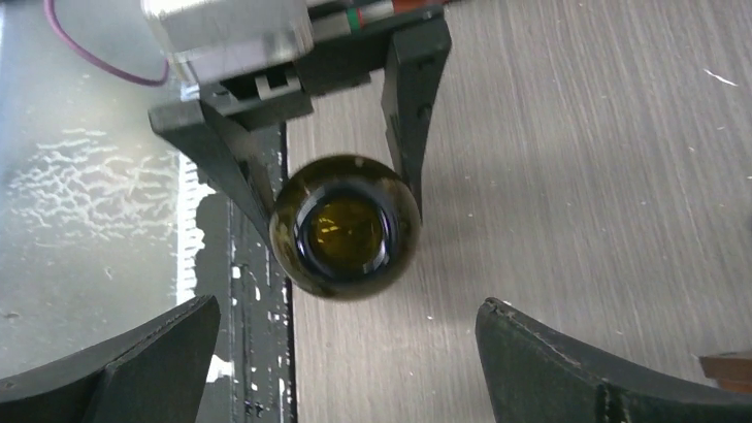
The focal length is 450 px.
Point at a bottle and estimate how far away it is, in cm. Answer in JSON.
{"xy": [344, 219], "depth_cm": 19.9}
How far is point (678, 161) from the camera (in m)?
0.341
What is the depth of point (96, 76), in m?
0.580
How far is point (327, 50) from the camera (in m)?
0.176
